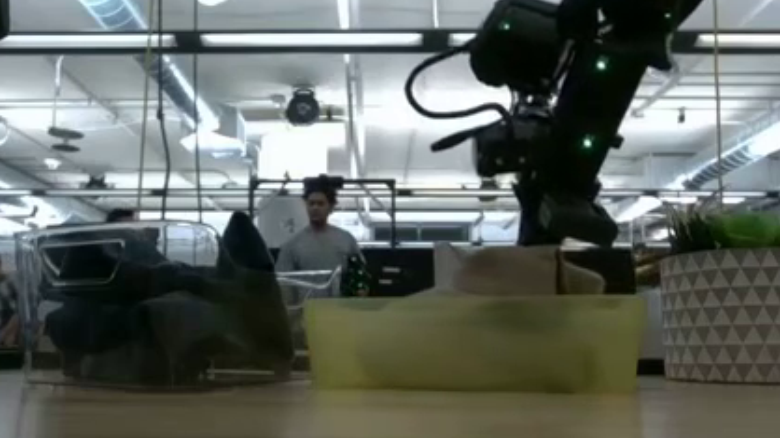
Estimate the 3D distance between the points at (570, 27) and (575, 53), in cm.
3.6
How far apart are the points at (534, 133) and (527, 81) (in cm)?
4.4
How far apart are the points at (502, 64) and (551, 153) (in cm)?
8.6
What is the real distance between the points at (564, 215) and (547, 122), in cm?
10.0
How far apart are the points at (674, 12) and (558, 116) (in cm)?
11.4
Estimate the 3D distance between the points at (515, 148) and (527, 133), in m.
0.035
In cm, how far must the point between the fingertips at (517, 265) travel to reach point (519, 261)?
1.0
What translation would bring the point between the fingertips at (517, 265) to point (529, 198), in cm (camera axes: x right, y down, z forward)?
0.3, -6.1, -2.7
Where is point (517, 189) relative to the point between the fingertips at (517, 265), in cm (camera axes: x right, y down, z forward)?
-0.5, -7.0, -2.0
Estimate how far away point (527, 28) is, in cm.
48.9
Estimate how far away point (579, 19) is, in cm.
48.9
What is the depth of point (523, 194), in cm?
55.4
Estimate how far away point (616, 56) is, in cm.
45.9
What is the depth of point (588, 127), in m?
0.485
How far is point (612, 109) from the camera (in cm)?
47.9
